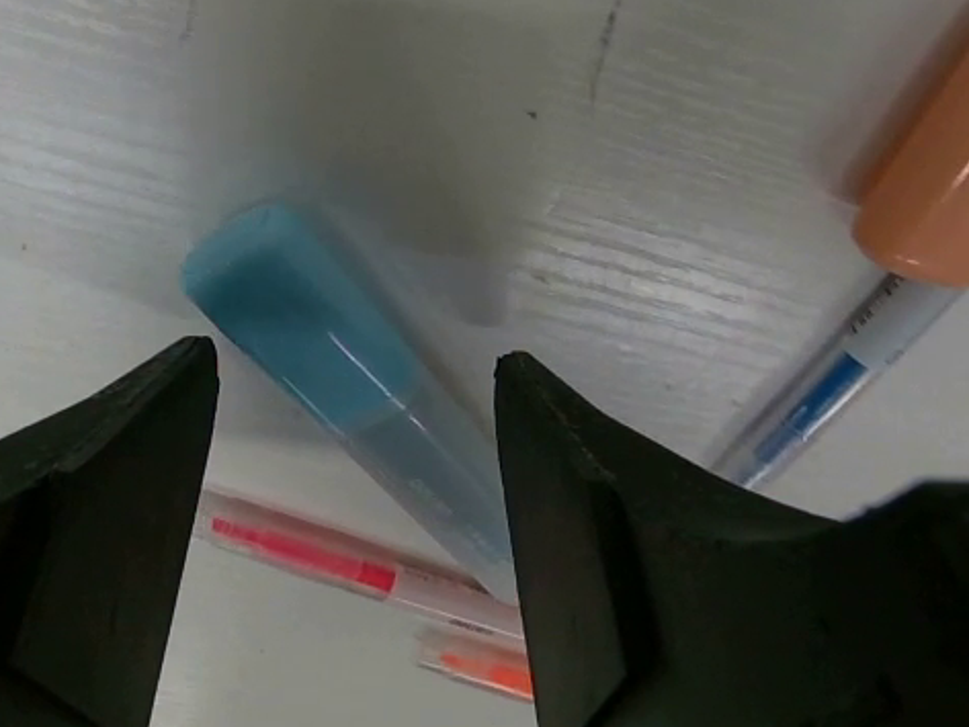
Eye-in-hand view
Input: How far is the fingertip position from the orange-capped pen at column 957, row 170? A rough figure will do.
Output: 10cm
Input: What is the current distance between the fingertips and the blue cap at column 293, row 295? A rough figure will do.
Output: 2cm
